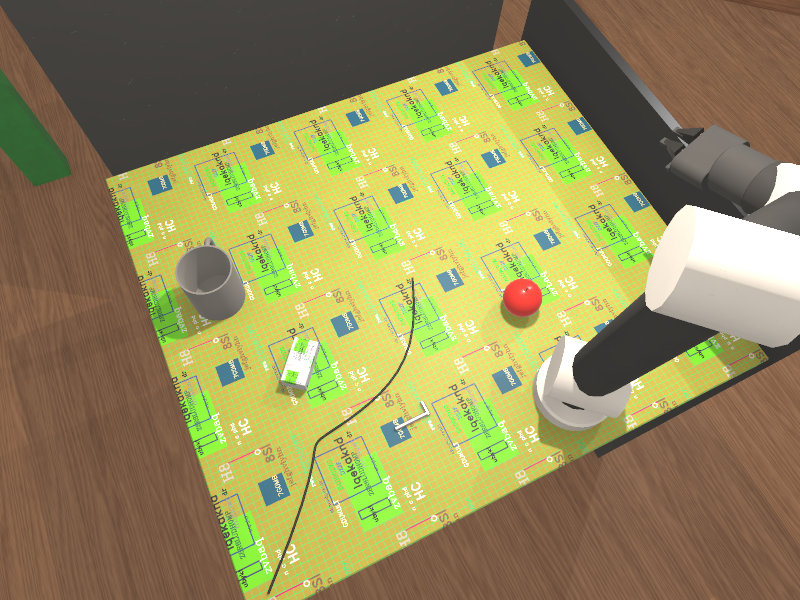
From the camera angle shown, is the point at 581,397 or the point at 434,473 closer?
the point at 581,397

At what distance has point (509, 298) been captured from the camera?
1.026 metres

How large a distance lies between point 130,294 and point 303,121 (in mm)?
1151

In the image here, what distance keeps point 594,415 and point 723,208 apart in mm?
420

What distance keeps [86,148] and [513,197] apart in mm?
1876

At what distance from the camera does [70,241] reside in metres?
2.133

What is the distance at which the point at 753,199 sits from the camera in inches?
30.20

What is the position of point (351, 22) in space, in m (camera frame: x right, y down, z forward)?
(-0.104, -0.594, 1.270)

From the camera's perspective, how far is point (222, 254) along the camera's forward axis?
99.5cm

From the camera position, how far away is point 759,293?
19.07 inches

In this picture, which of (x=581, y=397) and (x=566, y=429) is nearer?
(x=581, y=397)

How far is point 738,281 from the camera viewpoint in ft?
1.590

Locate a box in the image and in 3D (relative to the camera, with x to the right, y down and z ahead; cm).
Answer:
(300, 363), at (-16.5, 10.5, 98.3)

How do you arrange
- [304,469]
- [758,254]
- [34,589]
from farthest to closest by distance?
1. [34,589]
2. [304,469]
3. [758,254]

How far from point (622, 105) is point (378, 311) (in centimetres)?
61.8

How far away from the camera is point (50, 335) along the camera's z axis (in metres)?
1.980

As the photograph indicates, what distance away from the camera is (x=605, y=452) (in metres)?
1.807

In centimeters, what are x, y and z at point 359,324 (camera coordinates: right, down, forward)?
(-7.2, 4.3, 104.9)
